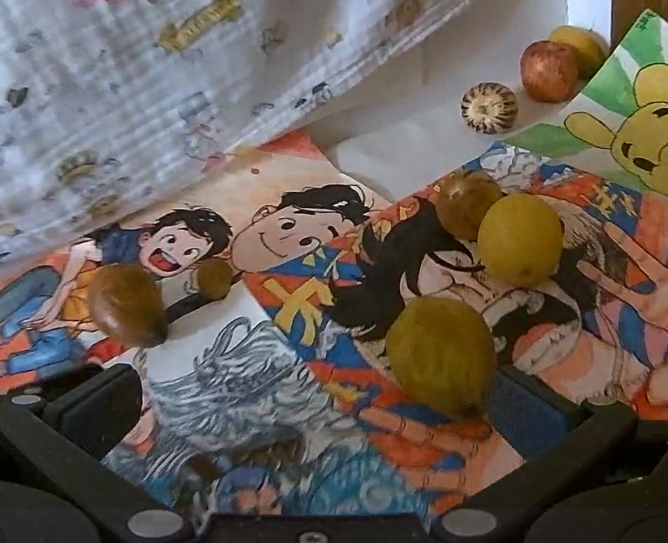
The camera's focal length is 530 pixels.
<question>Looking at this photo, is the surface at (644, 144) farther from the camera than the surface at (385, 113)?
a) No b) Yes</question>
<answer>a</answer>
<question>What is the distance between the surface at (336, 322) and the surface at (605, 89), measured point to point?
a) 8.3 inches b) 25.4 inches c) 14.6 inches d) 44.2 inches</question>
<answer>c</answer>
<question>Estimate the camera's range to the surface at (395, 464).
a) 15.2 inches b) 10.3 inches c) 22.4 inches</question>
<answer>b</answer>
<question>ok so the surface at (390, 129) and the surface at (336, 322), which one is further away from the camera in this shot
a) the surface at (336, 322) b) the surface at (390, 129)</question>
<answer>b</answer>
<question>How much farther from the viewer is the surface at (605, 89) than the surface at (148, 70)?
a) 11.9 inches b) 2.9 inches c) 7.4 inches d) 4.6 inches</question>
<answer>d</answer>
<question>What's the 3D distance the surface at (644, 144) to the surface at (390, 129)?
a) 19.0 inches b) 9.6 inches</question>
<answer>b</answer>
